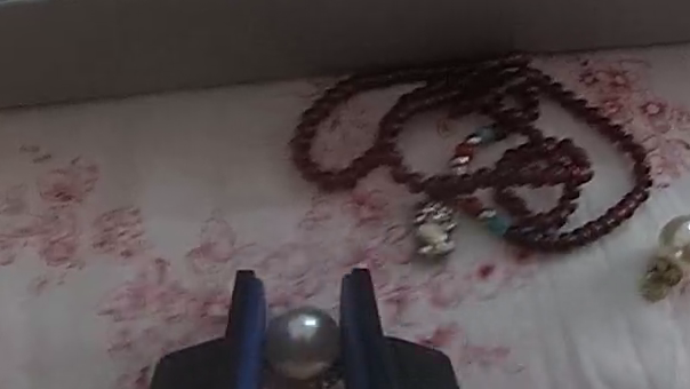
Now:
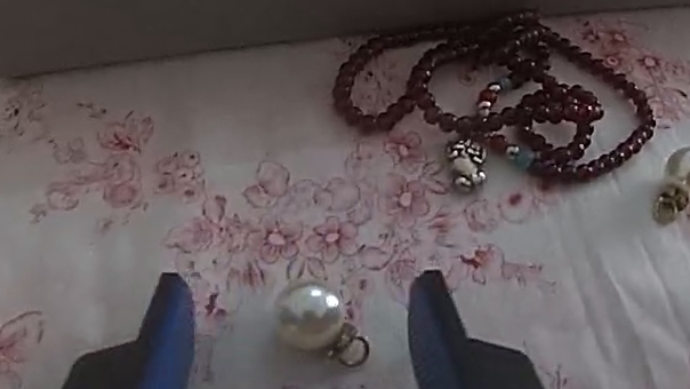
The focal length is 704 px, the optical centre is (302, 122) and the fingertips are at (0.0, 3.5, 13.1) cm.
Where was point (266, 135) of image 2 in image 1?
[217, 190]
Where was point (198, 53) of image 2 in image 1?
[151, 93]
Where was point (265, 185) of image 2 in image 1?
[209, 248]
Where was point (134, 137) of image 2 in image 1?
[76, 188]
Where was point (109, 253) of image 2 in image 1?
[41, 315]
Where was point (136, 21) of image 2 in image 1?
[80, 61]
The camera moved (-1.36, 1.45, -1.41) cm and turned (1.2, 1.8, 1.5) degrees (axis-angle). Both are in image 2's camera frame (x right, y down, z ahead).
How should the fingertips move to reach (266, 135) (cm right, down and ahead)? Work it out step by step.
In image 1: (217, 190)
Lens distortion: small
Corrected for the turn = (217, 190) rotated by (-1.2, -1.8, -1.5) degrees = (196, 208)
Parallax in y = 208 − 135 = 73 px
Pixels from centre = 208 − 122 = 86 px
Depth = (focal length × move down − pixels from centre × move ahead) / parallax = (704 × 1.45 − 86 × (-1.41)) / 73 = (1020.8 − (-121.26)) / 73 = 1142.06 / 73 = 15.6 cm
Right of the camera = (x − centre x) × depth / focal length = (266 − 302) × 15.6 / 704 = -0.8 cm
Down from the camera = (y − centre y) × depth / focal length = (135 − 122) × 15.6 / 704 = 0.3 cm
Offset = (right, down, depth) − fingertips = (-0.8, 0.3, 15.6) − (0.0, 3.5, 13.1) = (-0.8, -3.2, 2.5) cm
Would closing now pinch that exact spot? no
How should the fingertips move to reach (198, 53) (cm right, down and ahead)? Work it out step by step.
In image 1: (151, 93)
Lens distortion: small
Corrected for the turn = (151, 93) rotated by (-1.2, -1.8, -1.5) degrees = (127, 112)
Parallax in x = 127 − 198 = -71 px
Pixels from centre = 127 − 302 = -175 px
Depth = (focal length × move right − pixels from centre × move ahead) / parallax = (704 × (-1.36) − (-175) × (-1.41)) / (-71) = (-957.44 − 246.75) / (-71) = -1204.19 / (-71) = 17.0 cm
Right of the camera = (x − centre x) × depth / focal length = (198 − 302) × 17.0 / 704 = -2.5 cm
Down from the camera = (y − centre y) × depth / focal length = (53 − 122) × 17.0 / 704 = -1.7 cm
Offset = (right, down, depth) − fingertips = (-2.5, -1.7, 17.0) − (0.0, 3.5, 13.1) = (-2.5, -5.2, 3.9) cm
Would closing now pinch that exact spot? no
